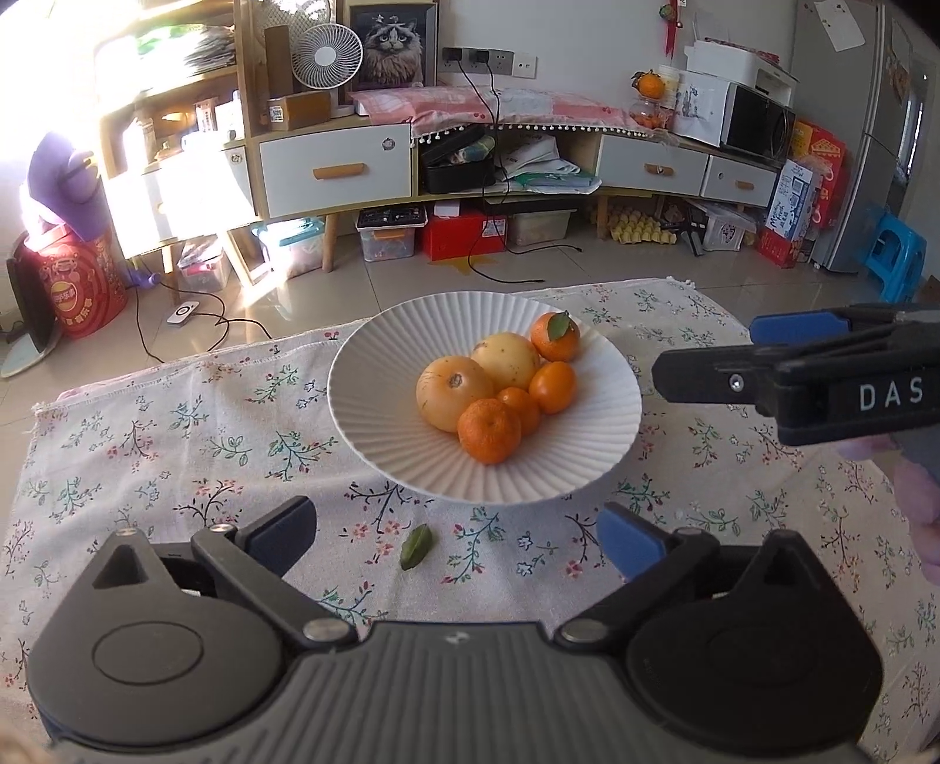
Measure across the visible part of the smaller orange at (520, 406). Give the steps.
Actual size ~ 3.3 cm
Opposite edges: (508, 388), (536, 429)
Size in the image = sqrt((536 - 508)**2 + (429 - 388)**2) = 50 px
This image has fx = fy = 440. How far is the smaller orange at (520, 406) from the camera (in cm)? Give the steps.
Depth = focal length * actual size / size in the image = 440 * 3.3 / 50 = 29.0 cm
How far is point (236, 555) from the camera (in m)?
0.082
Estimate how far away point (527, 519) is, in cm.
25.8
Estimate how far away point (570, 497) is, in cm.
27.1
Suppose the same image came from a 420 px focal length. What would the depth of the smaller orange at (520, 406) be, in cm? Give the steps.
Depth = focal length * actual size / size in the image = 420 * 3.3 / 50 = 27.7 cm
